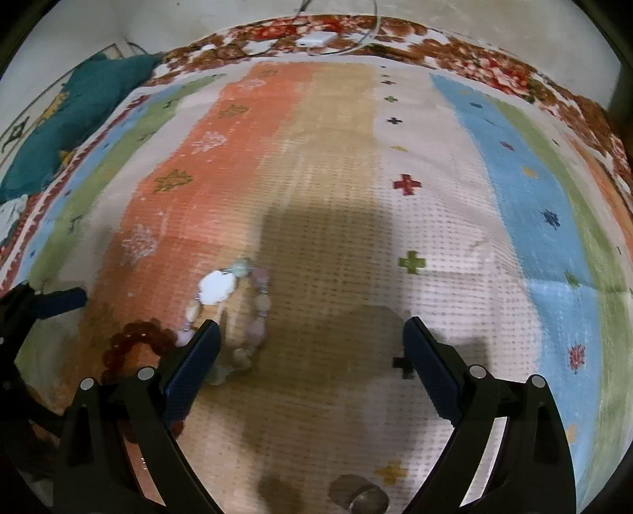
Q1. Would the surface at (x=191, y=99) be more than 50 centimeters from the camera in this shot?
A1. no

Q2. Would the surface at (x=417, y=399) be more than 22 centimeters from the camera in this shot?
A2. no

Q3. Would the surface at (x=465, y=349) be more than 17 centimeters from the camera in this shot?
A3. no

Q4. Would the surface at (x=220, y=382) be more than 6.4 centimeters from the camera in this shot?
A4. yes

